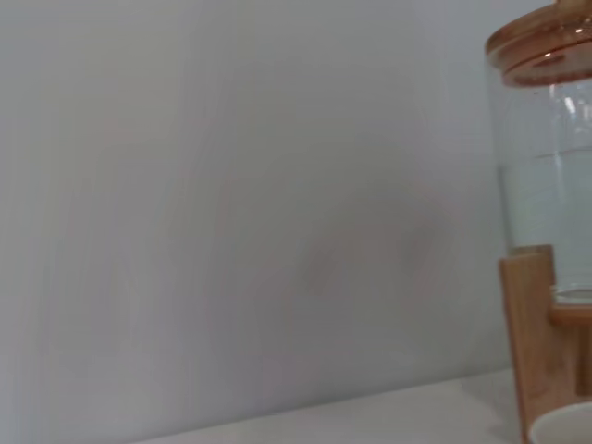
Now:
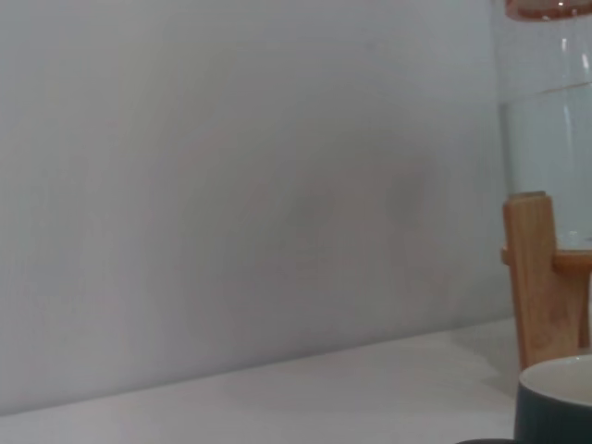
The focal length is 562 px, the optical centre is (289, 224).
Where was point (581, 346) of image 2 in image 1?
[579, 394]
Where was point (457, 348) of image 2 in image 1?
[467, 394]
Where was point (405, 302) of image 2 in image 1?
[417, 347]
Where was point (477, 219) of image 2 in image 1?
[487, 267]
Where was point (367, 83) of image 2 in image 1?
[378, 140]
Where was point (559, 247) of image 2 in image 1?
[554, 301]
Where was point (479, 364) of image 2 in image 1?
[487, 411]
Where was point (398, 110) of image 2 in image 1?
[408, 165]
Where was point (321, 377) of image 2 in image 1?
[334, 421]
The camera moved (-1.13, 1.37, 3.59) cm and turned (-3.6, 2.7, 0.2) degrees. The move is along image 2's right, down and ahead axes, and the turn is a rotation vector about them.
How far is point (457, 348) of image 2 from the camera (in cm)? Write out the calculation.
Match in image 1: (467, 394)
Lens distortion: small
Corrected for the turn = (467, 394) rotated by (3.6, -2.7, -0.2) degrees = (436, 354)
Shift in x = 436 − 457 = -21 px
Pixels from centre = 436 − 289 = 147 px
Depth = (focal length × move right − pixels from centre × move ahead) ÷ shift = (562 × (-1.13) − 147 × 3.59) ÷ (-21) = (-635.06 − 527.73) ÷ (-21) = -1162.79 ÷ (-21) = 55.4 cm
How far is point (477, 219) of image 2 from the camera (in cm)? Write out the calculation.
Match in image 1: (487, 267)
Lens distortion: small
Corrected for the turn = (487, 267) rotated by (3.6, -2.7, -0.2) degrees = (457, 231)
Shift in x = 457 − 477 = -20 px
Pixels from centre = 457 − 289 = 168 px
Depth = (focal length × move right − pixels from centre × move ahead) ÷ shift = (562 × (-1.13) − 168 × 3.59) ÷ (-20) = (-635.06 − 603.12) ÷ (-20) = -1238.18 ÷ (-20) = 61.9 cm
